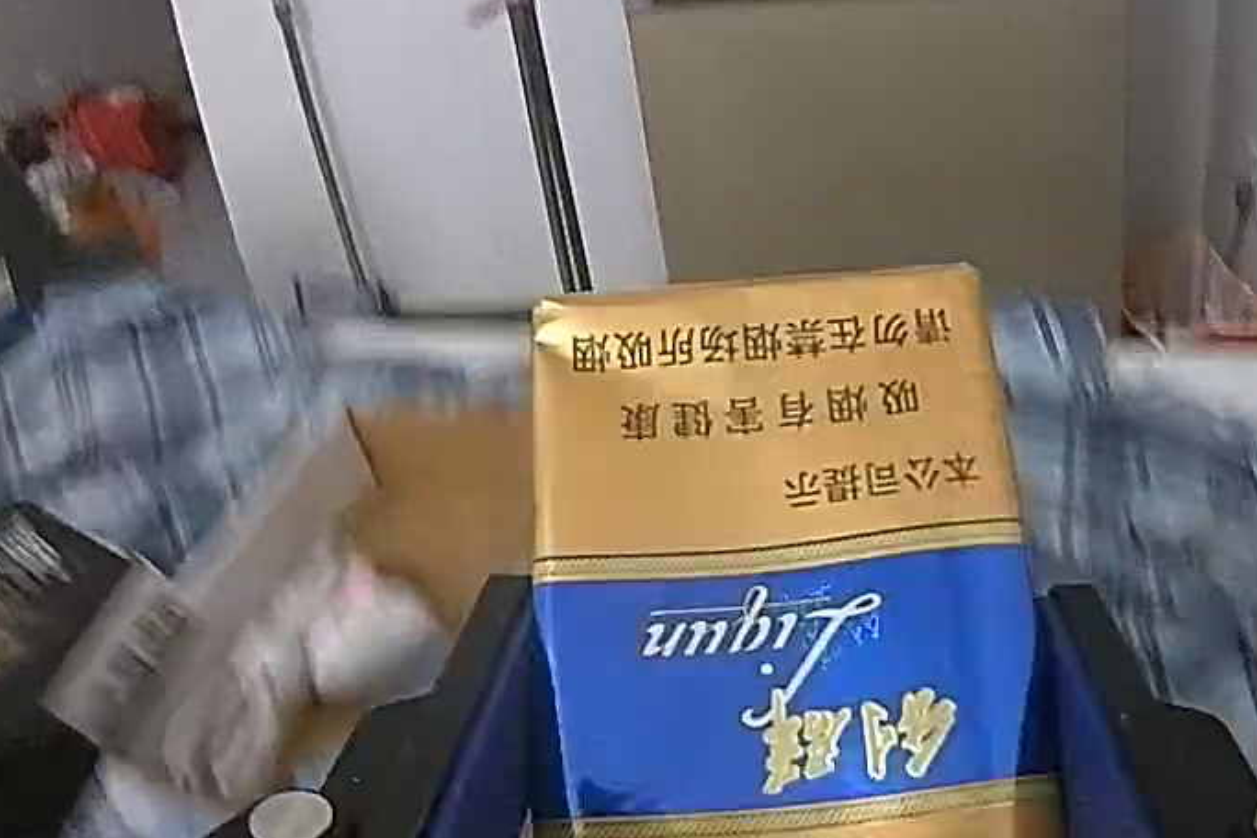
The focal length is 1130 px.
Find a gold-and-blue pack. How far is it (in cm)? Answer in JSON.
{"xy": [798, 759], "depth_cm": 10.1}
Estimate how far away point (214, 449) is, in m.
0.46
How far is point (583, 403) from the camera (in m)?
0.12
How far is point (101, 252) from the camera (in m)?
1.26
